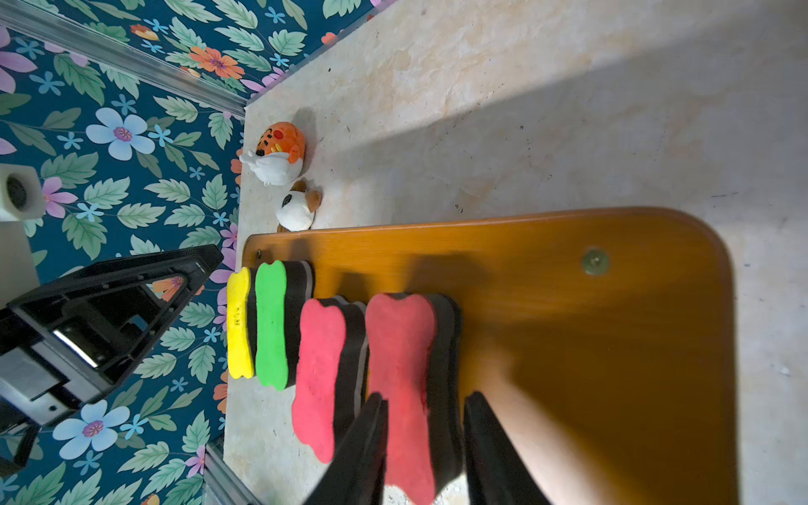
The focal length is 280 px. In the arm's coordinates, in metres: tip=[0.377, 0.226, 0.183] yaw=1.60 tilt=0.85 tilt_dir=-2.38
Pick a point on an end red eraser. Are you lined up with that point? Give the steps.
End red eraser: at (400, 349)
Spot straight below the gripper: (435, 397)
Gap right in the image ≈ -0.013 m
Gap up in the image ≈ 0.015 m
Image right, in the arm's axes = (cos(yaw), sin(yaw)) = (cos(1.60), sin(1.60)) = (-0.029, 1.000)
Image up, in the arm's axes = (-sin(yaw), cos(yaw)) = (-1.000, -0.029)
Move = gap right * image right + gap up * image up = -0.013 * (-0.029, 1.000) + 0.015 * (-1.000, -0.029) = (-0.015, -0.013) m
Target = tip + move = (0.377, 0.226) + (-0.015, -0.013) = (0.362, 0.213) m
Distance to move = sqrt((-0.015)^2 + (-0.013)^2) = 0.01985 m
Lined up (within 0.02 m)? 0.01985 < 0.02, so yes
